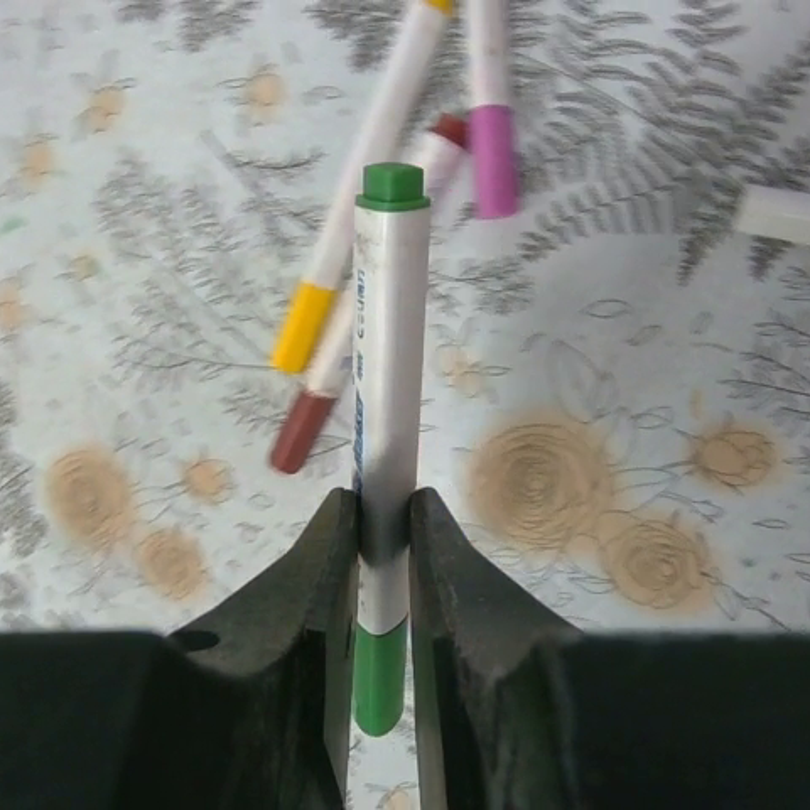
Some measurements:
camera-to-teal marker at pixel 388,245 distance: 120 mm.
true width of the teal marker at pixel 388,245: 12 mm.
